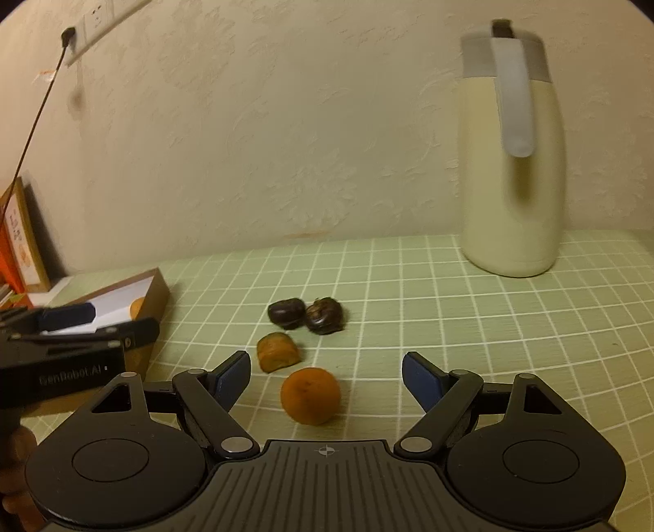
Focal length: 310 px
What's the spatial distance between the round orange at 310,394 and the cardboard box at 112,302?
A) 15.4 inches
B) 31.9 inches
A
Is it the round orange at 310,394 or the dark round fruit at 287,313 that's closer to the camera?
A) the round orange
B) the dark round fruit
A
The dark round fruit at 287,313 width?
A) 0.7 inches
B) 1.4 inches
B
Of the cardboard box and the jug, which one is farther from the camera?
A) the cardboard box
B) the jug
A
